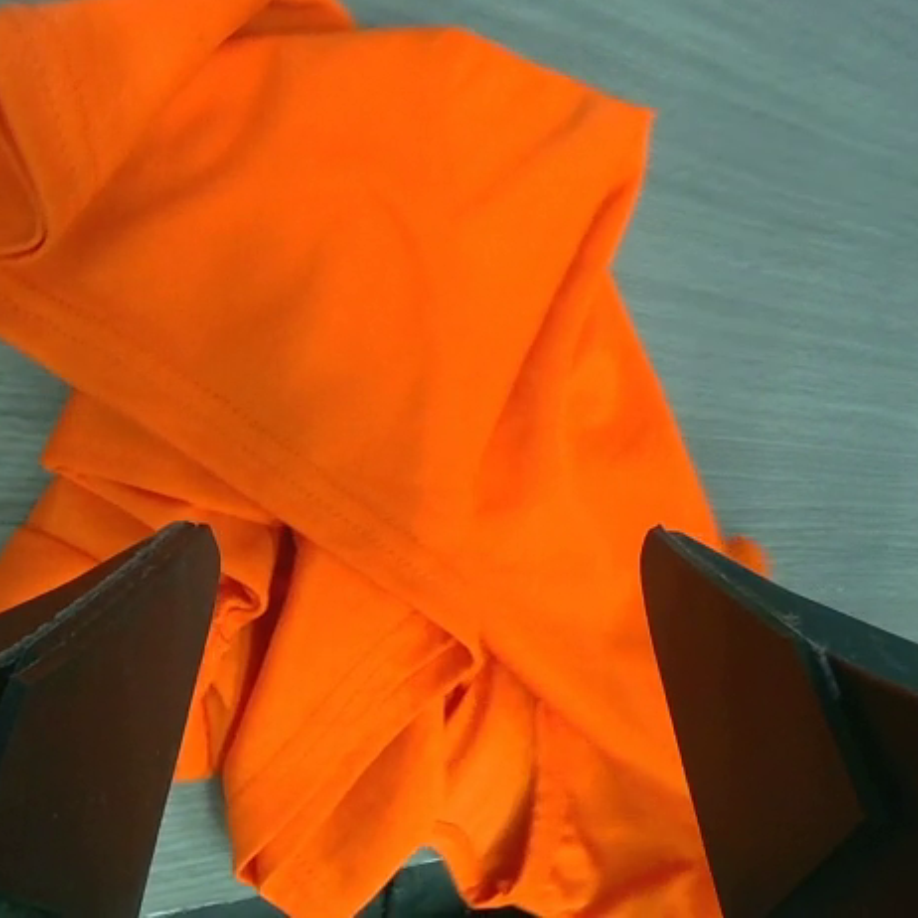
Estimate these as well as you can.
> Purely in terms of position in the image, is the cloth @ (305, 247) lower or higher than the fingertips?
Higher.
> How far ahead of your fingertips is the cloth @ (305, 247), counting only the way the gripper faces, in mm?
95 millimetres.
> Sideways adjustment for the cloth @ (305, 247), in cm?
Left by 3.4 centimetres.
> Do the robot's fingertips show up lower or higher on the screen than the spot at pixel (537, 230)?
Lower.
